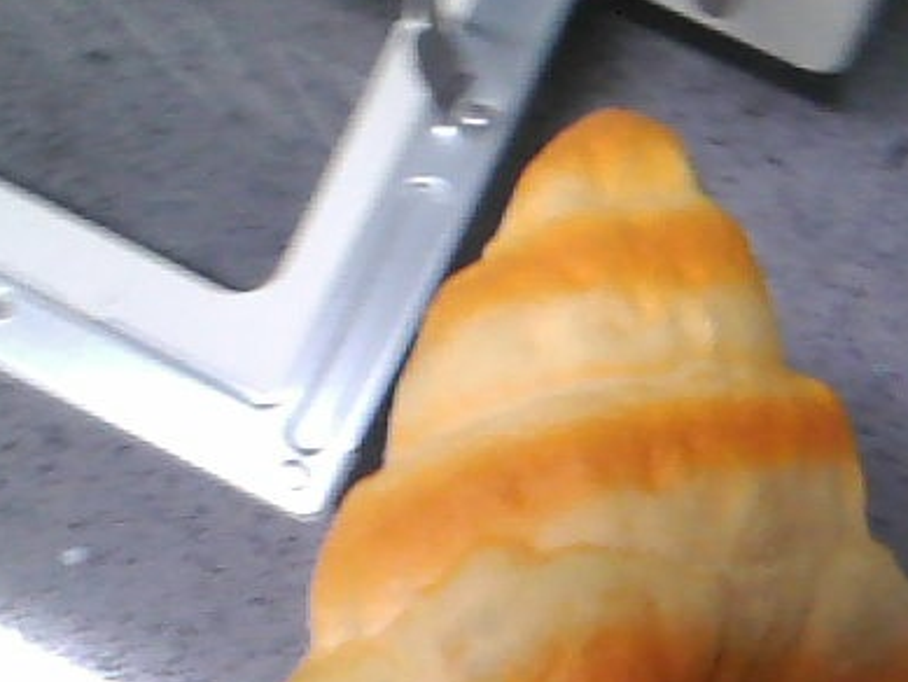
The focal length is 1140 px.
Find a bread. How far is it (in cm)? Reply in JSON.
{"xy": [605, 540], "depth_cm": 11.4}
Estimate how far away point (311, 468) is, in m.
0.261
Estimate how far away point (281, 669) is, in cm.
28.7
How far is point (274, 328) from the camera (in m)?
0.266
